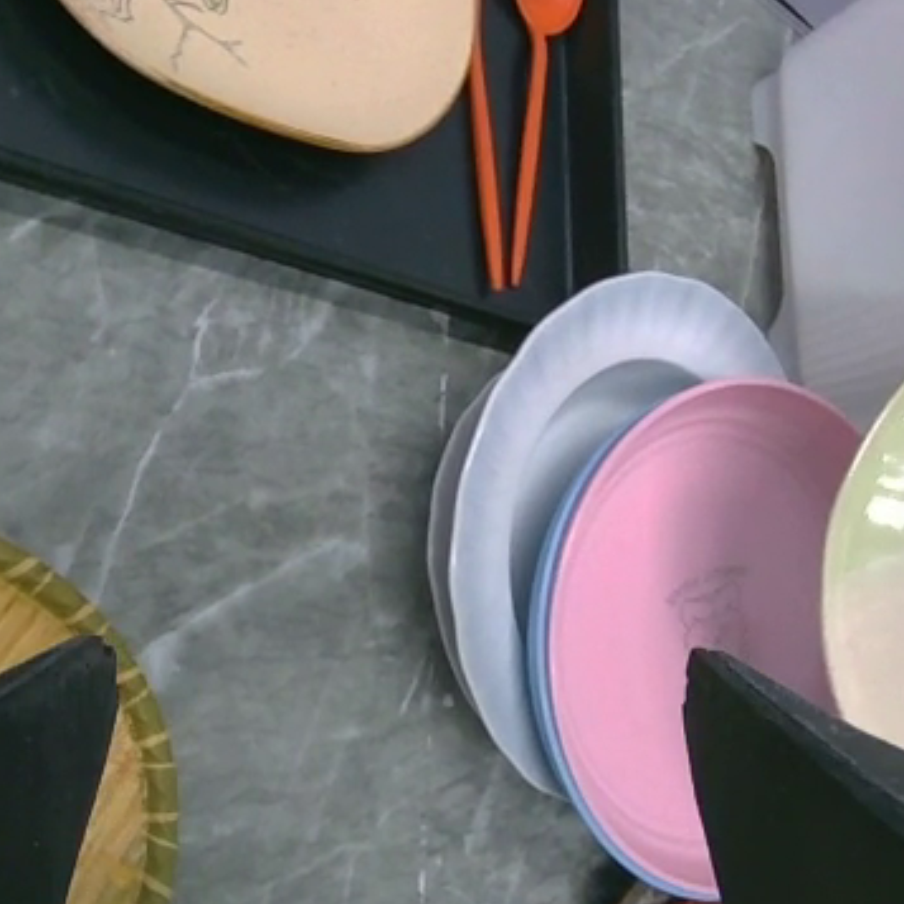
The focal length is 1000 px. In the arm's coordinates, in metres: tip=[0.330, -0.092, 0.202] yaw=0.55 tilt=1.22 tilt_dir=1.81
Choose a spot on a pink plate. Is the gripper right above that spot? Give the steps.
Pink plate: at (702, 517)
Spot straight below the gripper: (17, 713)
Gap right in the image ≈ 0.232 m
Gap up in the image ≈ 0.085 m
Image right, in the arm's axes = (cos(yaw), sin(yaw)) = (cos(0.55), sin(0.55)) = (0.853, 0.523)
Image up, in the arm's axes = (-sin(yaw), cos(yaw)) = (-0.523, 0.853)
Move = gap right · image right + gap up · image up = 0.232 · (0.853, 0.523) + 0.085 · (-0.523, 0.853) = (0.153, 0.194) m
Target = tip + move = (0.330, -0.092) + (0.153, 0.194) = (0.483, 0.102) m
Length of the move = √(0.153² + 0.194²) = 0.247 m
Lined up (within 0.02 m)? 0.247 ≥ 0.02, so no
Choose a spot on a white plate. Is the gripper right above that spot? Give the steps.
White plate: at (639, 338)
Spot straight below the gripper: (17, 713)
Gap right in the image ≈ 0.185 m
Gap up in the image ≈ 0.146 m
Image right, in the arm's axes = (cos(yaw), sin(yaw)) = (cos(0.55), sin(0.55)) = (0.853, 0.523)
Image up, in the arm's axes = (-sin(yaw), cos(yaw)) = (-0.523, 0.853)
Move = gap right · image right + gap up · image up = 0.185 · (0.853, 0.523) + 0.146 · (-0.523, 0.853) = (0.081, 0.221) m
Target = tip + move = (0.330, -0.092) + (0.081, 0.221) = (0.411, 0.129) m
Length of the move = √(0.081² + 0.221²) = 0.235 m
Lined up (within 0.02 m)? 0.235 ≥ 0.02, so no
